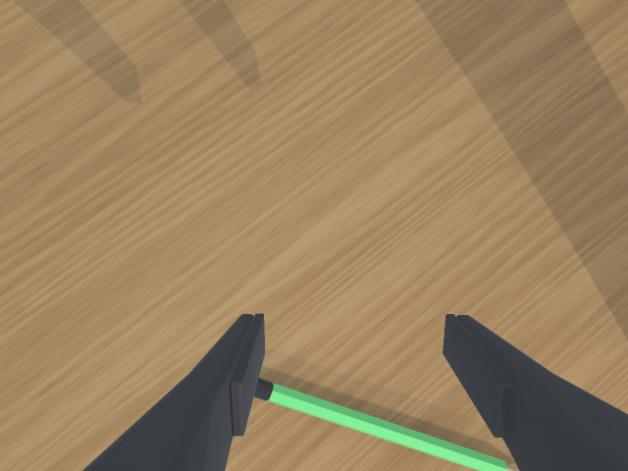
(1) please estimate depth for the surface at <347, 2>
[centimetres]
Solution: 17.9 cm.
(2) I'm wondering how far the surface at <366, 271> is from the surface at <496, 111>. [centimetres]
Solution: 10.4 cm.
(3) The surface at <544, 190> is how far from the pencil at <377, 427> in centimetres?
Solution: 14.3 cm.
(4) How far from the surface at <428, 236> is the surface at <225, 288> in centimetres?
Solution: 10.0 cm.
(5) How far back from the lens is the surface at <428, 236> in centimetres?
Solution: 18.2 cm.
